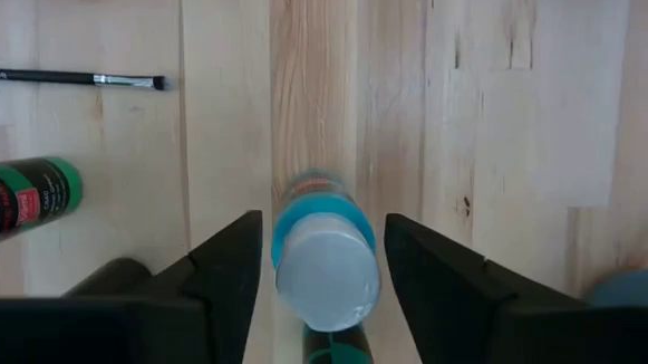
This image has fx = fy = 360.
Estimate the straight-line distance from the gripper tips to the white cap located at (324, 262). Approximately 0.019 metres.
